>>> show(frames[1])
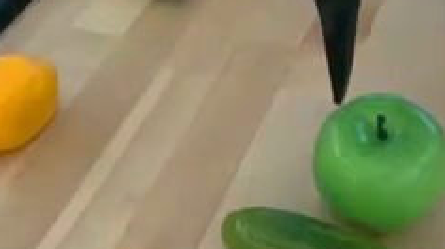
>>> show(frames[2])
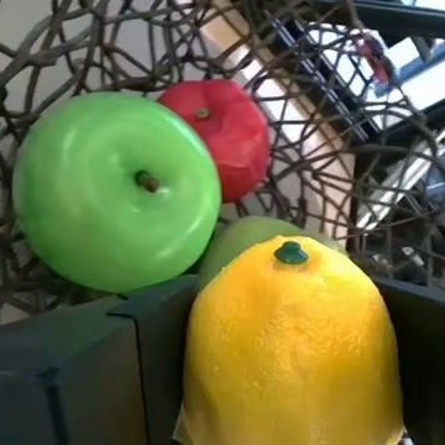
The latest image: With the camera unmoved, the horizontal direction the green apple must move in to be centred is right.
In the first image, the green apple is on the right.
